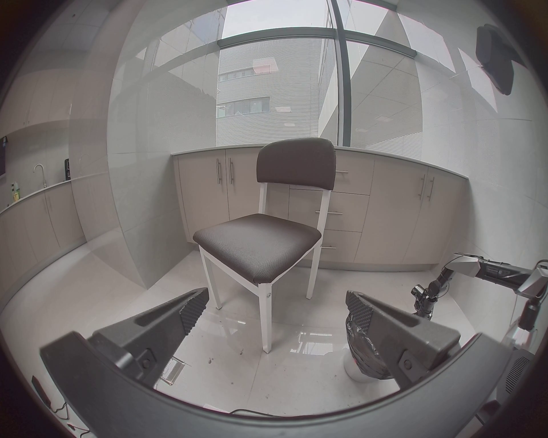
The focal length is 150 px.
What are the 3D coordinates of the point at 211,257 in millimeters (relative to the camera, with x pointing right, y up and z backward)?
(-211, -131, -468)

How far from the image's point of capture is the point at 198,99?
94.0cm

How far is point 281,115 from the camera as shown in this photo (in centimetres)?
117.0

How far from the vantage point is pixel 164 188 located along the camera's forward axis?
82.0cm

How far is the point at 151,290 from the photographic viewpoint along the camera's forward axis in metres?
0.700

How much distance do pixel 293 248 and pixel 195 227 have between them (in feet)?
2.815

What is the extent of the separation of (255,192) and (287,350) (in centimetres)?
80.7

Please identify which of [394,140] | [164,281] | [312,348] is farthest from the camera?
[394,140]

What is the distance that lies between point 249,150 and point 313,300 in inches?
35.36

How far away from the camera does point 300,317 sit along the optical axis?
642mm

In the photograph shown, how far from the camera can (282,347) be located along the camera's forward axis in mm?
497

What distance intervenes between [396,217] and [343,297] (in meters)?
0.568

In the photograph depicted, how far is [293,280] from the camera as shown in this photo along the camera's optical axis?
90.2 cm

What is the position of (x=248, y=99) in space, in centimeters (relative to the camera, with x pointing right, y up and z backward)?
(-24.6, 113.3, -115.6)

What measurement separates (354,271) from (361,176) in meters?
0.667

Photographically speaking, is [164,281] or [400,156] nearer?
[400,156]

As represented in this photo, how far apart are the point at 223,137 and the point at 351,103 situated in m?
1.196

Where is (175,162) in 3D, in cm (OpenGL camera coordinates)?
(-67.4, 38.3, -85.5)

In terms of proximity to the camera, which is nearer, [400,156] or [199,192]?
[400,156]

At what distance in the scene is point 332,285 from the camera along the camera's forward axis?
84.5 centimetres

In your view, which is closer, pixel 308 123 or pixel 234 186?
pixel 234 186

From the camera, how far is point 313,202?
79.6cm

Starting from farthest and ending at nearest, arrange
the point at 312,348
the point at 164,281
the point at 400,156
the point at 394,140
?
the point at 394,140 > the point at 164,281 > the point at 400,156 > the point at 312,348
